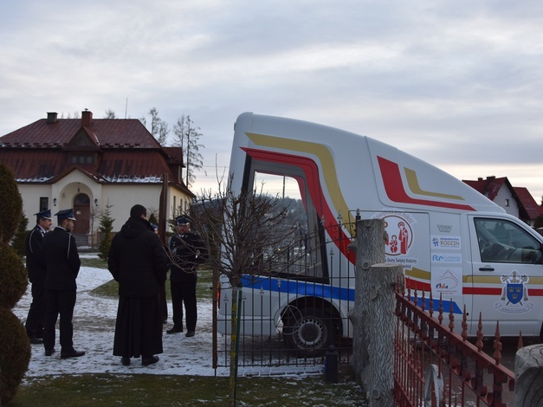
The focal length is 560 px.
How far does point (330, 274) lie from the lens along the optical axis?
7.31 m

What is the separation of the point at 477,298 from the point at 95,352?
5342 mm

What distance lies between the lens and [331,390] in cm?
603

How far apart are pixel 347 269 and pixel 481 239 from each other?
1.98 meters

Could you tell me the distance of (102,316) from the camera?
11.3 m

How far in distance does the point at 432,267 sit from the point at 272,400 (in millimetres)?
3089

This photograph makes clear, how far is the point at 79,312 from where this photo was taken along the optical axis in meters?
11.8

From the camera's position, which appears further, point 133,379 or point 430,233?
point 430,233

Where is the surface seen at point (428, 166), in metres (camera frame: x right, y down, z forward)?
(2.14, -0.50, 7.65)

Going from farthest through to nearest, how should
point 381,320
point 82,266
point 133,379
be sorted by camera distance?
1. point 82,266
2. point 133,379
3. point 381,320

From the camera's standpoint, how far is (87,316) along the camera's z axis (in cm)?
1125

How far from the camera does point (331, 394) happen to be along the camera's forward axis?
586 cm

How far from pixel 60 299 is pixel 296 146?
373cm

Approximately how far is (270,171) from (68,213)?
116 inches

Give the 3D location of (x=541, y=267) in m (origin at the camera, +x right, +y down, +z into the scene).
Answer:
(3.74, 0.88, 7.72)

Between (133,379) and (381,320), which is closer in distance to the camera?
(381,320)

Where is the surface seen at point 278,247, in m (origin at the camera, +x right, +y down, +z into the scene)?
(0.08, 0.47, 6.04)

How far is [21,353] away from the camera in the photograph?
197 inches

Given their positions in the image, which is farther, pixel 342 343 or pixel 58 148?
pixel 58 148

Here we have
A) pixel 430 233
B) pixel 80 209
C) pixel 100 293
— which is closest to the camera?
pixel 430 233

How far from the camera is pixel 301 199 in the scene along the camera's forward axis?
7629 millimetres

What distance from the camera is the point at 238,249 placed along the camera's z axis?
4.81 m

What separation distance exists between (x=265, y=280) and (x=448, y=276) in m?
2.49
